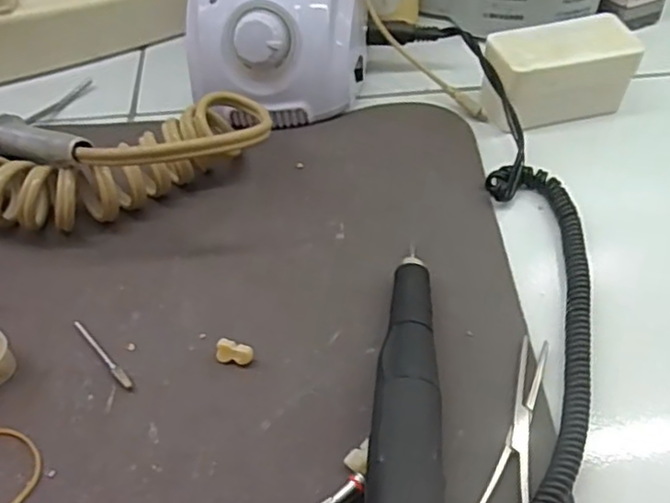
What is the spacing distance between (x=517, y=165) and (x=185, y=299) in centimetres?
19.0

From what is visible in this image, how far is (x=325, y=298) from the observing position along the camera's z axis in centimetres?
30.6

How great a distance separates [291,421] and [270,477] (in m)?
0.026

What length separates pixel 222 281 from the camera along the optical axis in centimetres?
31.3

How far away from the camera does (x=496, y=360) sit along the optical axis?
0.280m

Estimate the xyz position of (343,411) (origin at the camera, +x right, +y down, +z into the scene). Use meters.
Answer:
(0.003, 0.069, 0.264)

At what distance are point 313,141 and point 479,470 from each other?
21.3 cm

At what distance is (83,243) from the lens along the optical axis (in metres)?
0.335

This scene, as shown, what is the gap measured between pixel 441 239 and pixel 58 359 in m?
0.195

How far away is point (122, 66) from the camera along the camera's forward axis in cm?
44.3

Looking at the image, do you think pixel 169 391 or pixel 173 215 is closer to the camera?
pixel 169 391

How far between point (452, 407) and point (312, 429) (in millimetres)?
60

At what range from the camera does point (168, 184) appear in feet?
1.140

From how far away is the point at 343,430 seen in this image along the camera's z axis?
0.846ft

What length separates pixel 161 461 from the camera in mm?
250

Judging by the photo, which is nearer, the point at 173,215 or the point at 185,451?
the point at 185,451

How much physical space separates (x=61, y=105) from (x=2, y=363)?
8.02 inches

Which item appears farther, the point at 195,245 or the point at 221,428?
the point at 195,245

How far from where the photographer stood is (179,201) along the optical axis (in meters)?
0.355

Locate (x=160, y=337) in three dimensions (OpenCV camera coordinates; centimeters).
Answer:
(-8.1, 4.1, 29.1)

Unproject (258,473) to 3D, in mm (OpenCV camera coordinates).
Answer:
(-31, 90, 247)

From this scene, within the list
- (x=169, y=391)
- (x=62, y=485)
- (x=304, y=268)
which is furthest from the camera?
(x=304, y=268)

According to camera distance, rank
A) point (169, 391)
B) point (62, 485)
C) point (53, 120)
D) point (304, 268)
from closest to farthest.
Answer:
point (62, 485) → point (169, 391) → point (304, 268) → point (53, 120)
